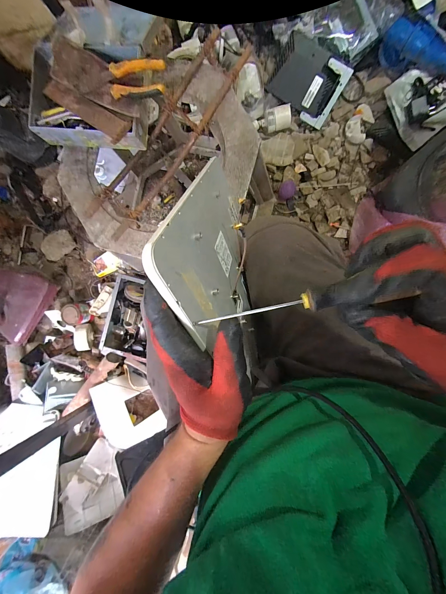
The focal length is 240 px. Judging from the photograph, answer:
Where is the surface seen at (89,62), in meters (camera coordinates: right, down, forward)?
(-0.235, -0.414, 0.426)

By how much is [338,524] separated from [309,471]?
0.127 ft

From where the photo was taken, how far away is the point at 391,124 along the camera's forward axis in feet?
2.337

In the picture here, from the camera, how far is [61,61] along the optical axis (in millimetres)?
430

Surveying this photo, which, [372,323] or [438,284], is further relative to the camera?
[372,323]

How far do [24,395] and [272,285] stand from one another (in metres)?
0.919

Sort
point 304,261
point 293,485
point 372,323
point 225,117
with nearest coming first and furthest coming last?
point 372,323 < point 293,485 < point 304,261 < point 225,117

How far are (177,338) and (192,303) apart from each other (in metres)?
0.039

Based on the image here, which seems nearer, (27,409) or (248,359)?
(248,359)

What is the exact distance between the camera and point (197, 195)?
0.286 metres

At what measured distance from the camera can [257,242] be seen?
371 millimetres

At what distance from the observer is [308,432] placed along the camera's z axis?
252mm

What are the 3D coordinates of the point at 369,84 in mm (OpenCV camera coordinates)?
(451, -654, 744)

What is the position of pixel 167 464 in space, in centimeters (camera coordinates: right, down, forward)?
(-5.7, 17.4, 25.2)

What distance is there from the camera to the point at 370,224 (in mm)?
716

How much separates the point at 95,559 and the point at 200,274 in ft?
0.998

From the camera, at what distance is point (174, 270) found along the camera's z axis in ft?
0.700

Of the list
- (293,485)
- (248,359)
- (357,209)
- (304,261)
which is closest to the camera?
(293,485)

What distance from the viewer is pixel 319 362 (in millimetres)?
346

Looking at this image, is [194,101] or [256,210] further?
[256,210]

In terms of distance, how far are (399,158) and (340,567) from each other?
0.937m

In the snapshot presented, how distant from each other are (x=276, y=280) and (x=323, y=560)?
11.23 inches

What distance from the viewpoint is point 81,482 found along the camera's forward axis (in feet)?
2.346
